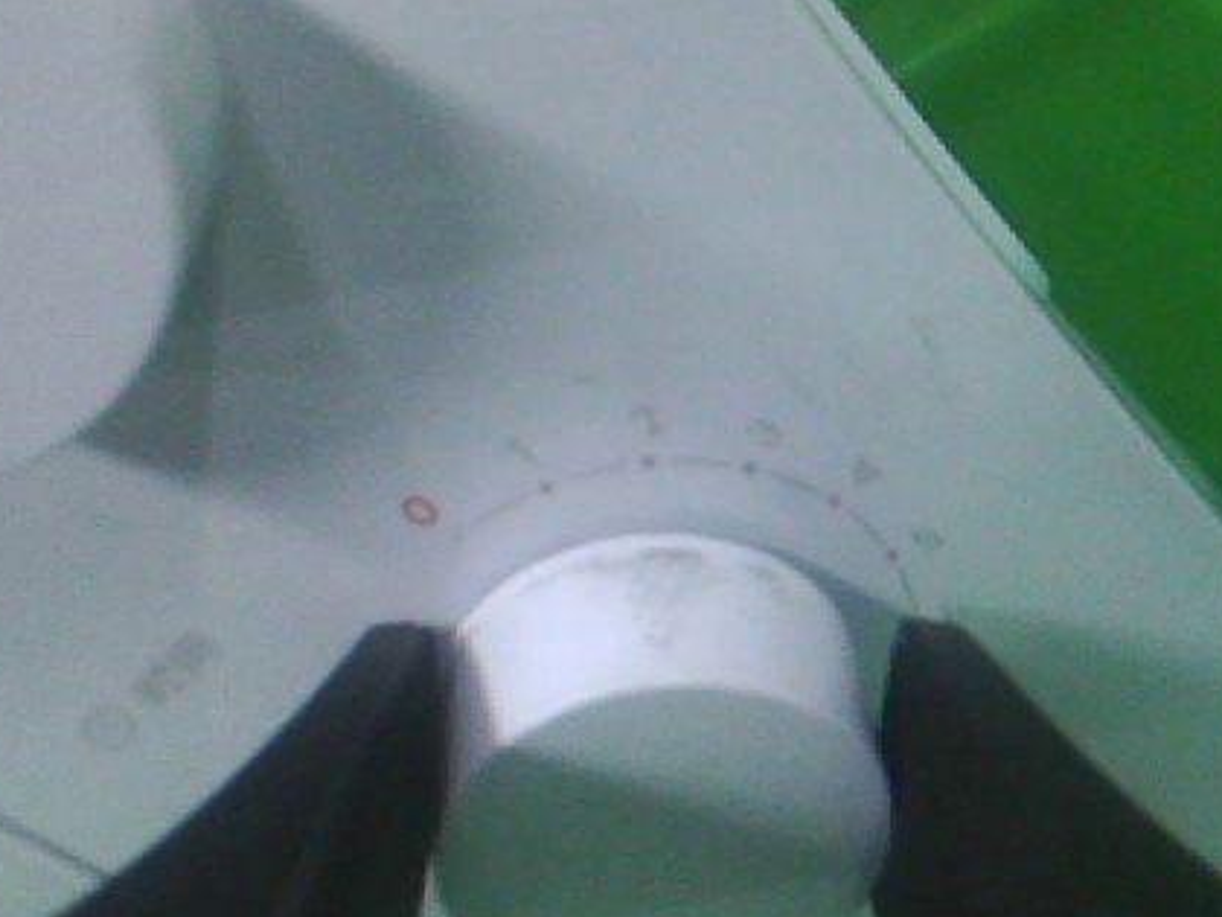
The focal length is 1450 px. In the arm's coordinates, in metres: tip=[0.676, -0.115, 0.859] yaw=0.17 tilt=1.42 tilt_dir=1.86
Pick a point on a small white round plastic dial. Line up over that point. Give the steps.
Small white round plastic dial: at (647, 799)
Going straight down, the gripper lands at: (658, 735)
Error right in the image: about 0.003 m
Error up in the image: about -0.013 m
Image right, in the arm's axes = (cos(yaw), sin(yaw)) = (cos(0.17), sin(0.17)) = (0.986, 0.169)
Image up, in the arm's axes = (-sin(yaw), cos(yaw)) = (-0.169, 0.986)
Move = error right * image right + error up * image up = 0.003 * (0.986, 0.169) + (-0.013) * (-0.169, 0.986) = (0.005, -0.012) m
Goal = tip + move = (0.676, -0.115) + (0.005, -0.012) = (0.681, -0.127) m
Length of the move = sqrt(0.005^2 + (-0.012)^2) = 0.013 m
Lined up before the move (within 0.02 m)? 0.013 < 0.02, so yes
